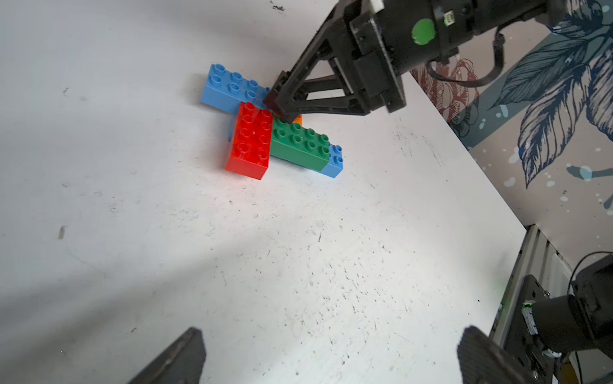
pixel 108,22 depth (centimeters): 27.2
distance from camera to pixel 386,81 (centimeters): 17.6
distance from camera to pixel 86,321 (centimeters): 16.4
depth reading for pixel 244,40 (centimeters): 36.7
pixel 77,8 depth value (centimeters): 26.3
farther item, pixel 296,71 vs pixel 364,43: pixel 296,71
